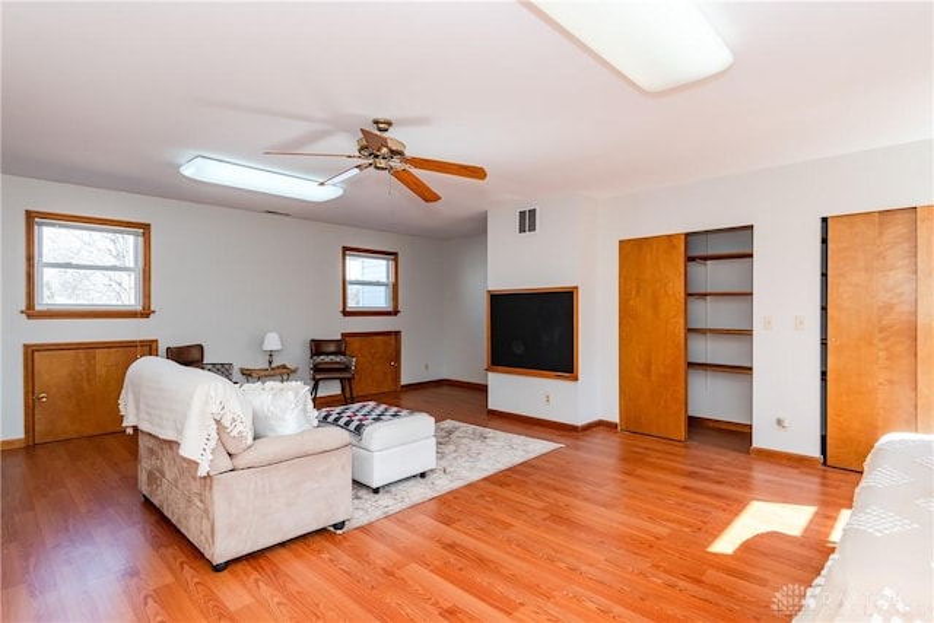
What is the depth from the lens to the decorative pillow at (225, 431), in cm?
236.9
